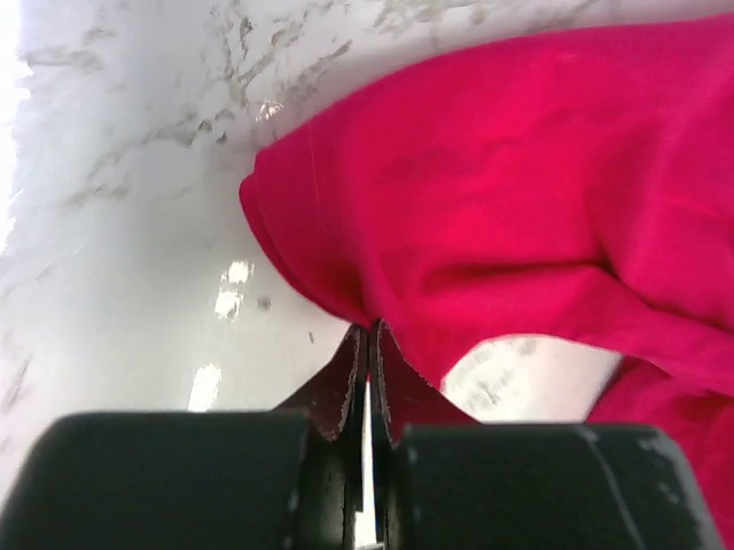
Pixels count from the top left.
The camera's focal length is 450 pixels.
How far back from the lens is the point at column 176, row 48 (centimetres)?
11.3 centimetres
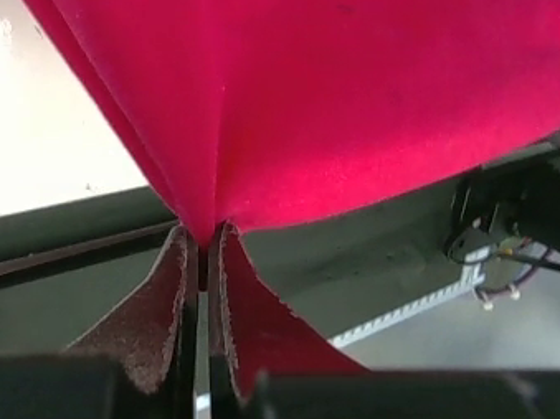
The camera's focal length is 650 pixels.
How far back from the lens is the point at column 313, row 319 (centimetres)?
45.0 centimetres
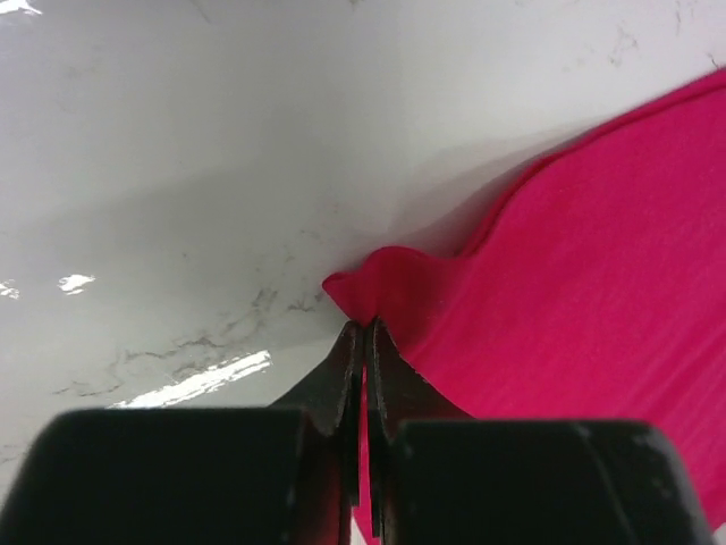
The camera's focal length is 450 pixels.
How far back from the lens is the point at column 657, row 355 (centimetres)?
25.2 centimetres
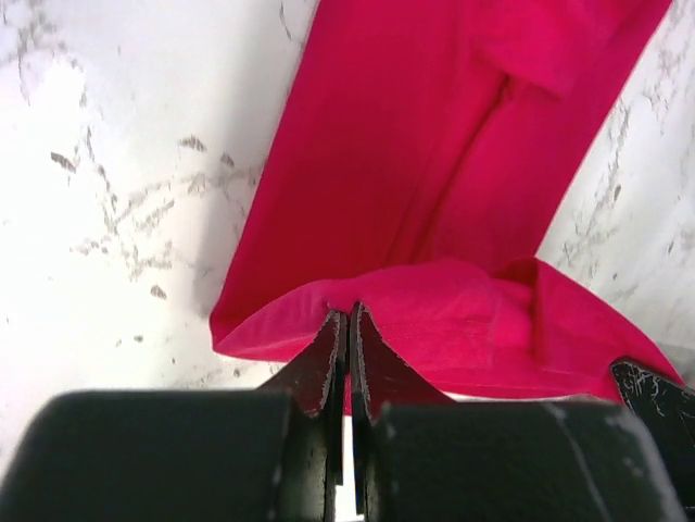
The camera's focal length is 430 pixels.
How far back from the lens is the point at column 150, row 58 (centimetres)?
21.0 centimetres
